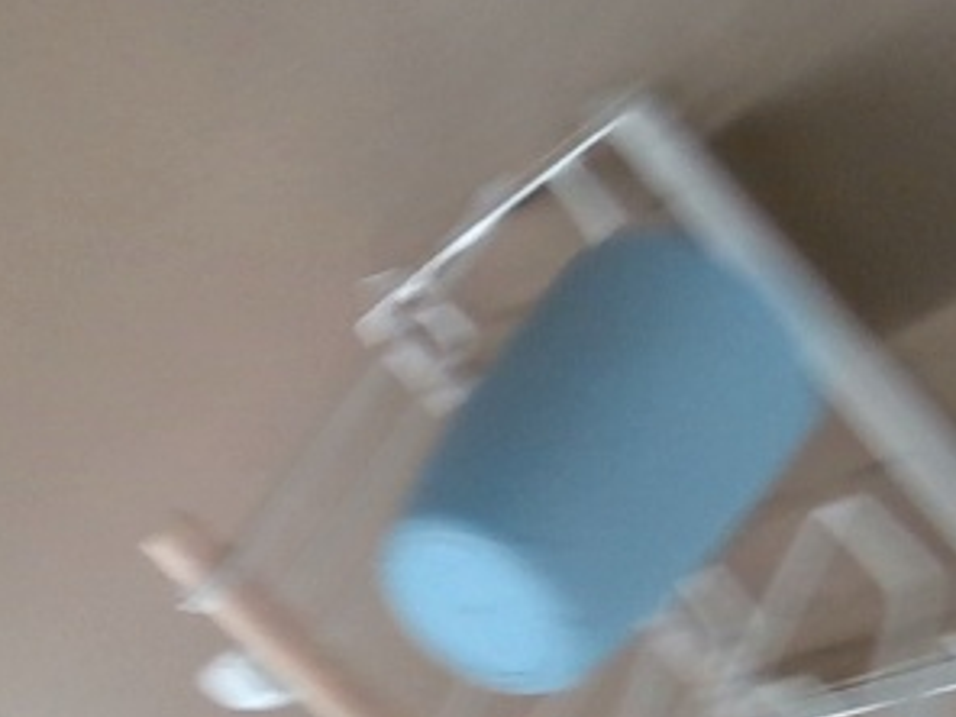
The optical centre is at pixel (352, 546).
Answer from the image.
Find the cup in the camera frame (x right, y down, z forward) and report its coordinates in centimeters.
(5.3, -1.9, 26.5)
